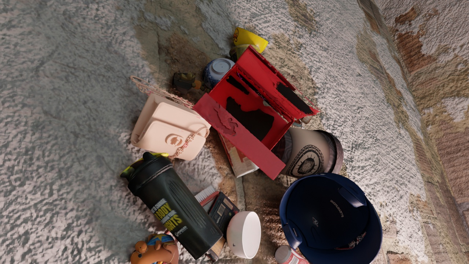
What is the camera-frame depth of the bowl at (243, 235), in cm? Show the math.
Edges: (244, 211), (244, 258)
Actual span across the line of sight ≈ 11.1 cm
Span in pixels = 258 - 211 = 47 px
Focal length ≈ 340 px
Depth = focal length · actual span / span in pixels = 340 · 11.1 / 47 = 80.3 cm
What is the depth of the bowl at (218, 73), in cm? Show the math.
Edges: (229, 59), (205, 85)
Actual span across the line of sight ≈ 10.0 cm
Span in pixels = √((229 - 205)² + (85 - 59)²) = 35 px
Depth = focal length · actual span / span in pixels = 340 · 10.0 / 35 = 97.1 cm
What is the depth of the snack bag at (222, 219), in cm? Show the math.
Edges: (230, 200), (205, 254)
Actual span across the line of sight ≈ 13.8 cm
Span in pixels = √((230 - 205)² + (254 - 200)²) = 60 px
Depth = focal length · actual span / span in pixels = 340 · 13.8 / 60 = 78.2 cm
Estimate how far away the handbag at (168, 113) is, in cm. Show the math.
Edges: (130, 75), (193, 159)
Actual span across the line of sight ≈ 24.3 cm
Span in pixels = √((193 - 130)² + (159 - 75)²) = 105 px
Depth = focal length · actual span / span in pixels = 340 · 24.3 / 105 = 78.7 cm
